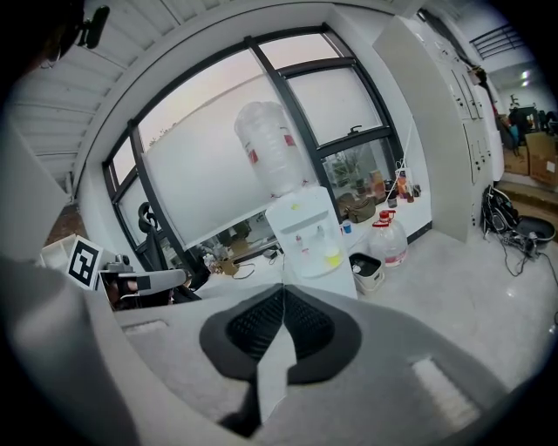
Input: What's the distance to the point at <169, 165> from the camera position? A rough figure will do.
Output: 110 centimetres
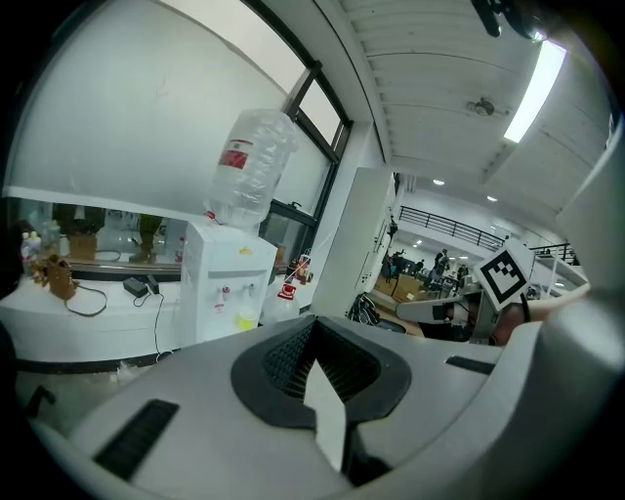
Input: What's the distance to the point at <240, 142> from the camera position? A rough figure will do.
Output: 41 centimetres
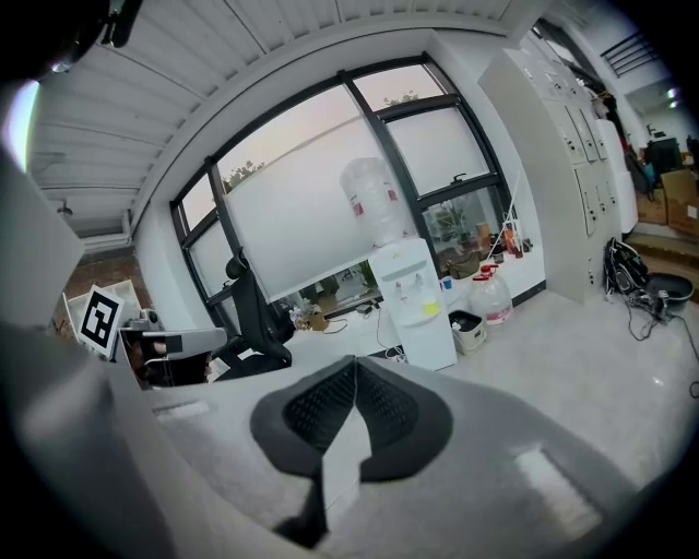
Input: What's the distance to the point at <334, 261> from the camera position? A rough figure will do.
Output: 149 centimetres
